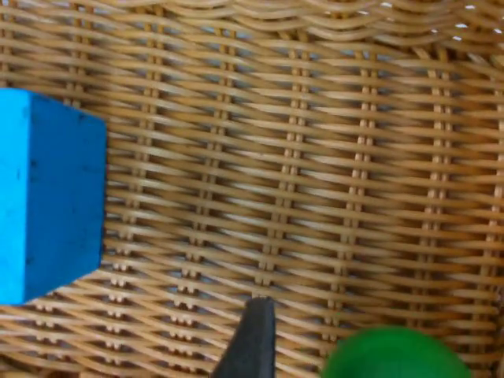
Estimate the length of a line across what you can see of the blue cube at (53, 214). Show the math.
Physical size ≈ 4.9 cm
Edges: (53, 100), (53, 290)
Apparent size = 290 − 100 = 190 px
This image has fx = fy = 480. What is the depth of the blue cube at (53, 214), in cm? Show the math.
Distance from the camera = focal length × physical size / apparent size = 480 × 4.9 / 190 = 12.4 cm
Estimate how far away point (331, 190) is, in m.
0.157
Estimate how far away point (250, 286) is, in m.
0.159
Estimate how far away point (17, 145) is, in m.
0.111
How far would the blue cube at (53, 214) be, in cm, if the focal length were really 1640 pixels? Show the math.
Distance from the camera = focal length × physical size / apparent size = 1640 × 4.9 / 190 = 42.3 cm
